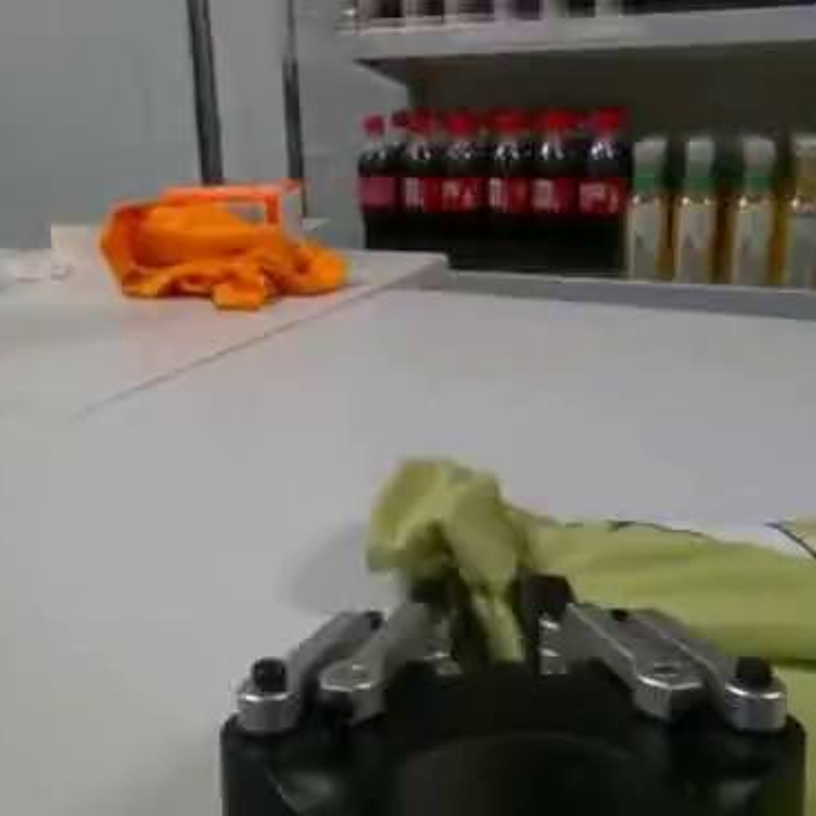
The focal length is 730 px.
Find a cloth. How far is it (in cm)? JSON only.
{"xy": [178, 247], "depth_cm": 71.8}
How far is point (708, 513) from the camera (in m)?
0.282
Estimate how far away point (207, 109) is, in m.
1.867
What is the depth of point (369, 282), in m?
0.748
